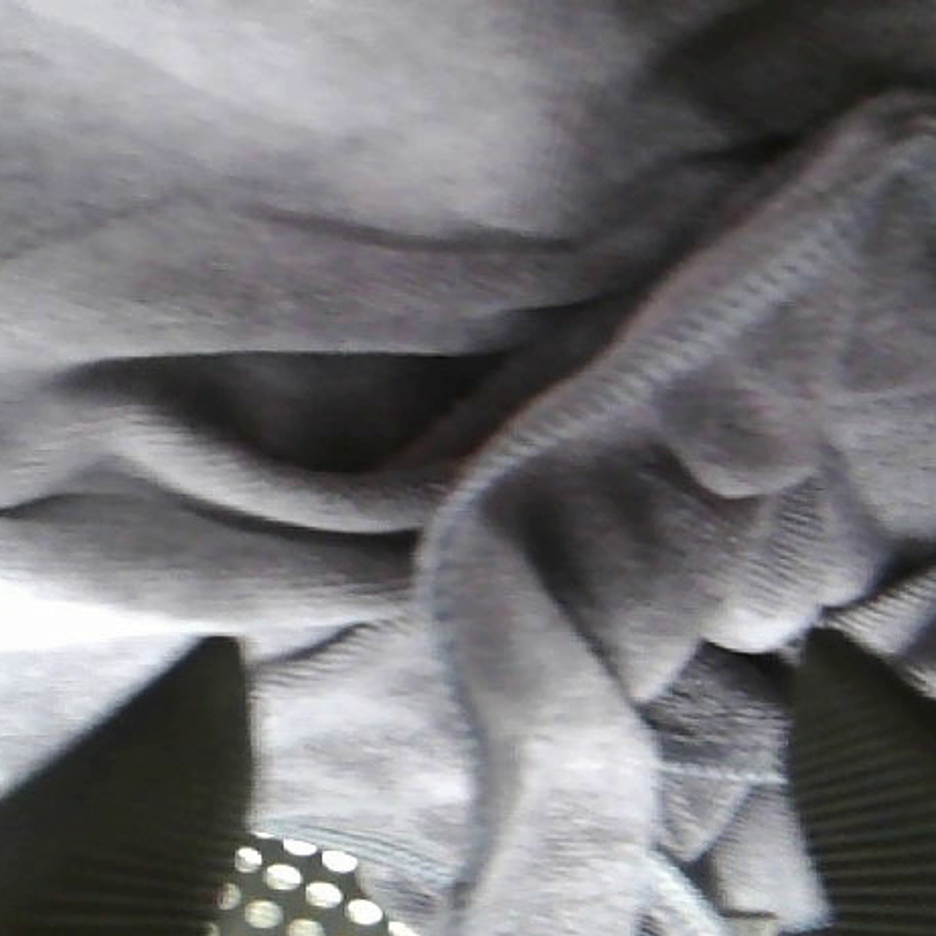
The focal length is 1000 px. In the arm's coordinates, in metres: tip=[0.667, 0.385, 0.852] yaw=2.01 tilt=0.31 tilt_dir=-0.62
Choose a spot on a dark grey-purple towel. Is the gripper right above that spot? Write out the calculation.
Dark grey-purple towel: pixel (541, 406)
Where the gripper would land: (516, 704)
Error right in the picture ≈ -0.001 m
Error up in the picture ≈ 0.036 m
Picture right, in the arm's axes = (cos(yaw), sin(yaw)) = (cos(2.01), sin(2.01)) = (-0.425, 0.905)
Picture up, in the arm's axes = (-sin(yaw), cos(yaw)) = (-0.905, -0.425)
Move = error right × picture right + error up × picture up = -0.001 × (-0.425, 0.905) + 0.036 × (-0.905, -0.425) = (-0.032, -0.016) m
Goal = tip + move = (0.667, 0.385) + (-0.032, -0.016) = (0.635, 0.369) m
Distance to move = √((-0.032)² + (-0.016)²) = 0.036 m
Lined up (within 0.02 m)? 0.036 ≥ 0.02, so no
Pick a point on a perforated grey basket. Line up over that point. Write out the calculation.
Perforated grey basket: pixel (288, 900)
Where the gripper would land: (516, 704)
Error right in the picture ≈ -0.060 m
Error up in the picture ≈ -0.111 m
Picture right, in the arm's axes = (cos(yaw), sin(yaw)) = (cos(2.01), sin(2.01)) = (-0.425, 0.905)
Picture up, in the arm's axes = (-sin(yaw), cos(yaw)) = (-0.905, -0.425)
Move = error right × picture right + error up × picture up = -0.060 × (-0.425, 0.905) + (-0.111) × (-0.905, -0.425) = (0.126, -0.007) m
Goal = tip + move = (0.667, 0.385) + (0.126, -0.007) = (0.793, 0.378) m
Distance to move = √(0.126² + (-0.007)²) = 0.126 m
Lined up before the move (within 0.02 m)? 0.126 ≥ 0.02, so no
